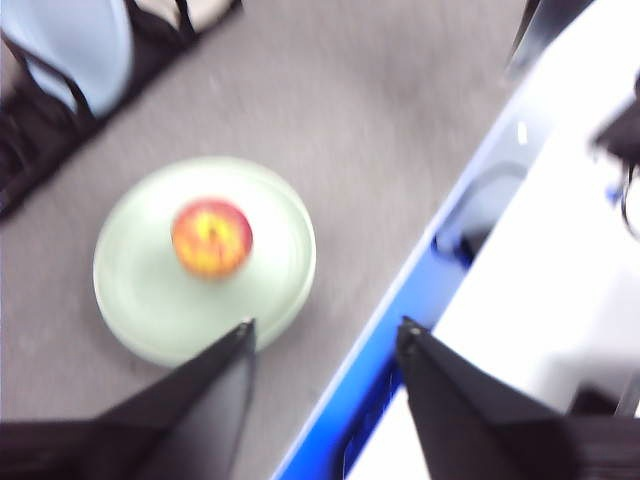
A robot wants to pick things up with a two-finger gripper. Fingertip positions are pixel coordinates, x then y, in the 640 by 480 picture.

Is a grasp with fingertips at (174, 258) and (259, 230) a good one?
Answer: Yes

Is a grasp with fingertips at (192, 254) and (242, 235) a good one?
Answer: No

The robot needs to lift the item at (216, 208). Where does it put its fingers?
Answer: [[172, 270], [260, 219]]

